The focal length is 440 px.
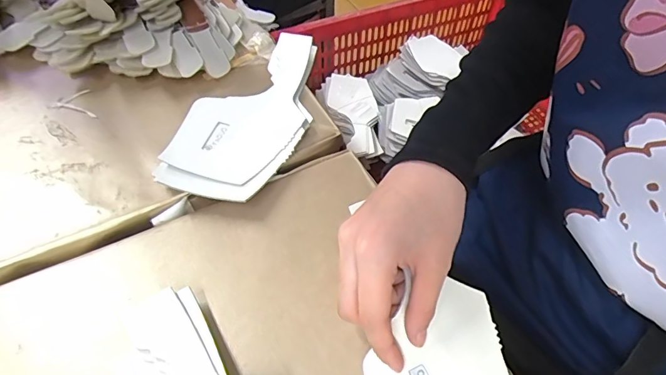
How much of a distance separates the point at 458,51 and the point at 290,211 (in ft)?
2.292

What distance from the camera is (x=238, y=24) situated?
0.453m

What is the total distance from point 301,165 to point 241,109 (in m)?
0.076

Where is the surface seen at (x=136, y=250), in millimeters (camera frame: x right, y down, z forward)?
(-144, 46, 320)

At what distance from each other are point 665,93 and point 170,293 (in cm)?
30.1

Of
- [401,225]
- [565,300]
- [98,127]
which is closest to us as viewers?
[401,225]

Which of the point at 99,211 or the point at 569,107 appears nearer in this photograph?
the point at 569,107

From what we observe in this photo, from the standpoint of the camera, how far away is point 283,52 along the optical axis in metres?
0.421

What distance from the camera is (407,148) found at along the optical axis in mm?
296

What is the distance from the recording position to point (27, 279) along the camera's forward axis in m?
0.305

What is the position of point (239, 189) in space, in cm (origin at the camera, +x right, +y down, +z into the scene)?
(-7.1, 0.2, 33.1)

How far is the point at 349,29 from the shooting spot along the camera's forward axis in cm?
81.2

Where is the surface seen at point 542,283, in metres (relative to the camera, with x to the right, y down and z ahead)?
(0.162, 0.075, 0.339)

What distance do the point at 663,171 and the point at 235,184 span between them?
26.7cm

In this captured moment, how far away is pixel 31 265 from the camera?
0.310 m

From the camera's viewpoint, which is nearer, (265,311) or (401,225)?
(401,225)

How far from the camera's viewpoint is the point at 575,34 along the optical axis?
0.245 m

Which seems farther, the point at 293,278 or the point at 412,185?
the point at 293,278

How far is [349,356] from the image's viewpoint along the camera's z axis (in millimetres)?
282

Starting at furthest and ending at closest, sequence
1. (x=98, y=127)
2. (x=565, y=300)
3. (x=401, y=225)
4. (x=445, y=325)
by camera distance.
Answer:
(x=98, y=127)
(x=565, y=300)
(x=445, y=325)
(x=401, y=225)

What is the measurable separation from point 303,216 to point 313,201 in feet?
0.050

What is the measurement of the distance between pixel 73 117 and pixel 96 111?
0.76 inches

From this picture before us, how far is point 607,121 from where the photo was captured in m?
0.244
